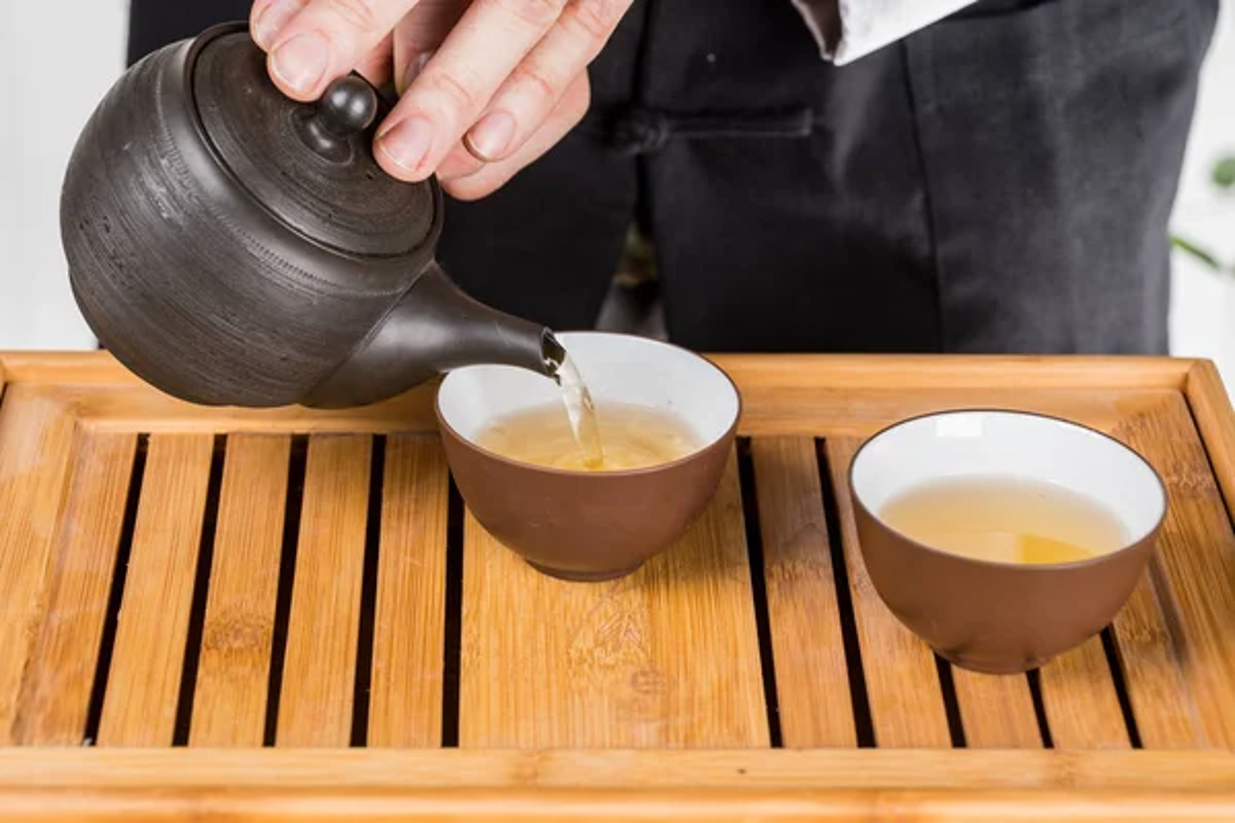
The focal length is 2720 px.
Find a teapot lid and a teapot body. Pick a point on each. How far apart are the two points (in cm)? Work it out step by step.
Teapot lid: at (305, 151), depth ≈ 64.3 cm
Teapot body: at (208, 258), depth ≈ 63.3 cm
Difference in the image plane ≈ 3.3 cm
Depth difference = 64.3 - 63.3 = 1.0 cm
Straight-line distance = sqrt(difference in the image plane^2 + depth difference^2) = sqrt(3.3^2 + 1.0^2) = 3.4 cm
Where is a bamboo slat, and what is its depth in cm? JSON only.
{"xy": [243, 595], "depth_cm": 68.6}
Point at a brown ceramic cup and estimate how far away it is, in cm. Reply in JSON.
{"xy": [982, 587], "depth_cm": 63.8}
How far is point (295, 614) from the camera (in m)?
0.681
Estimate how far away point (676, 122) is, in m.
0.861
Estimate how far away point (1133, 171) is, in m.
0.898
